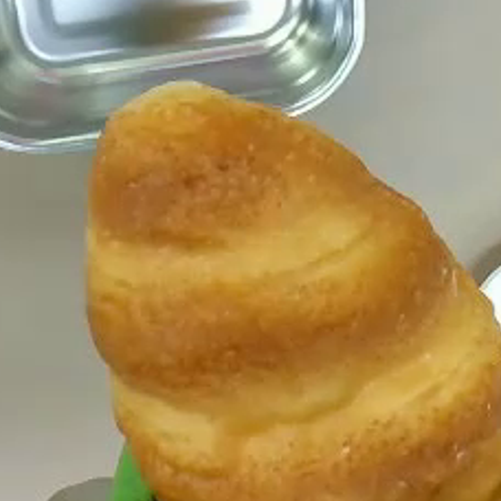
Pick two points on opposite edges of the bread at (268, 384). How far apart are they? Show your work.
Physical span ≈ 5.2 cm
Endpoints: (127, 440), (483, 300)
Apparent span = √((483 − 127)² + (440 − 300)²) = 383 px
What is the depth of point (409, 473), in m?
0.095
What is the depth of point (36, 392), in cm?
33.0
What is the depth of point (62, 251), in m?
0.307
